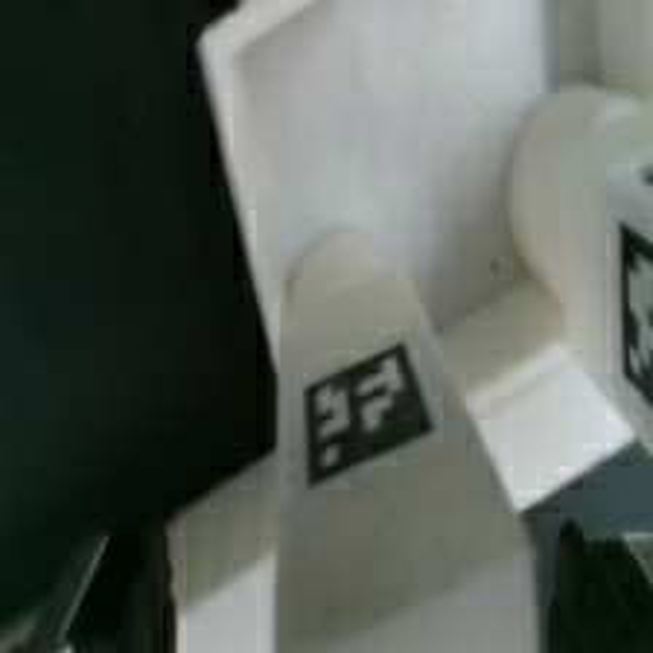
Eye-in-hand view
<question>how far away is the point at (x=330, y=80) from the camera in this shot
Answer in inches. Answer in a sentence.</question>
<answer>The point at (x=330, y=80) lies at roughly 4.9 in from the camera.</answer>
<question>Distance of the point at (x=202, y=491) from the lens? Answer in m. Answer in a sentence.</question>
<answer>Measured from the camera, the point at (x=202, y=491) is 0.148 m away.</answer>
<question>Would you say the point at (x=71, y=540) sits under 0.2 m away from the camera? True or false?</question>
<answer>True</answer>
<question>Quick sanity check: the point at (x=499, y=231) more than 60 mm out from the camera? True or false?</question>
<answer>True</answer>
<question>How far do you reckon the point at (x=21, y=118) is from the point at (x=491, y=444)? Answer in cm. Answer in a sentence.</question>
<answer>The point at (x=21, y=118) and the point at (x=491, y=444) sit about 13.2 cm from each other.</answer>
